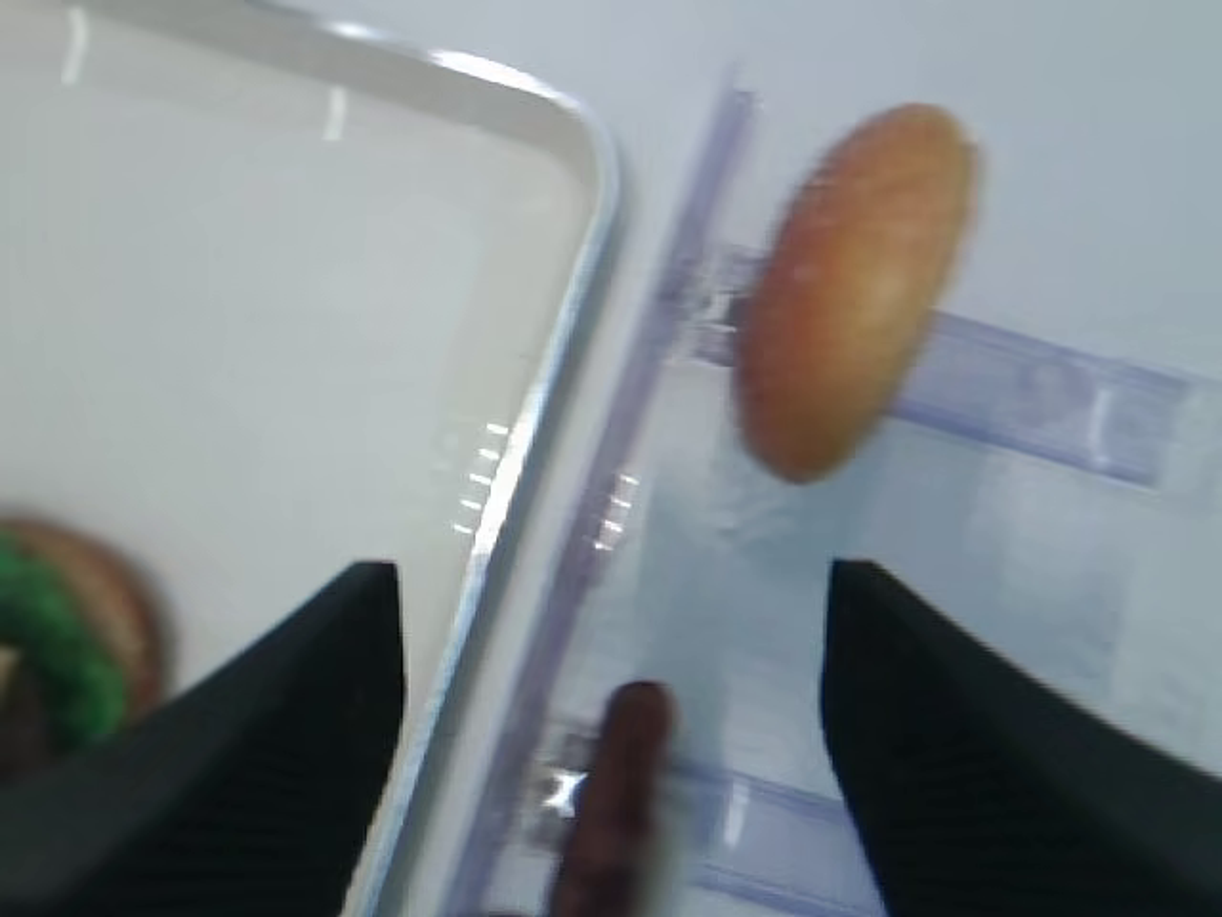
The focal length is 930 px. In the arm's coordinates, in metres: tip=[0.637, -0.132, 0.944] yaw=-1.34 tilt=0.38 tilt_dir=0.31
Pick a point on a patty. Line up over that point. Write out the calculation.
Patty: at (611, 795)
Where the gripper would land: (624, 516)
Offset right in the picture ~ -0.003 m
Offset up in the picture ~ -0.072 m
Picture right, in the arm's axes = (cos(yaw), sin(yaw)) = (cos(-1.34), sin(-1.34)) = (0.229, -0.973)
Picture up, in the arm's axes = (-sin(yaw), cos(yaw)) = (0.973, 0.229)
Move = offset right * picture right + offset up * picture up = -0.003 * (0.229, -0.973) + (-0.072) * (0.973, 0.229) = (-0.071, -0.014) m
New position = tip + move = (0.637, -0.132) + (-0.071, -0.014) = (0.566, -0.146) m
Length of the move = sqrt((-0.071)**2 + (-0.014)**2) = 0.072 m
Lined up already (within 0.02 m)? 0.072 >= 0.02, so no
